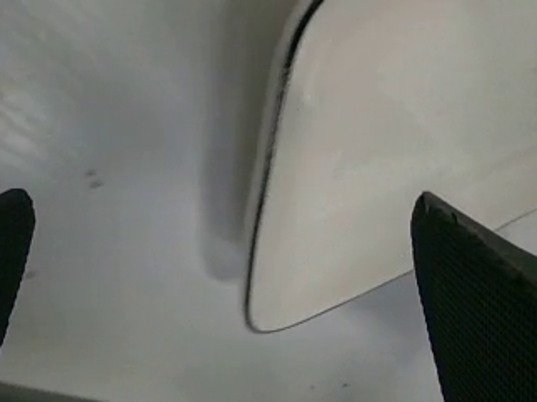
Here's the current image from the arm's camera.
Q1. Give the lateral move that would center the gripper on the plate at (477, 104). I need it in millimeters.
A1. right by 103 mm

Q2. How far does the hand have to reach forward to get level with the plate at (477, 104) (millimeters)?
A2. 101 mm

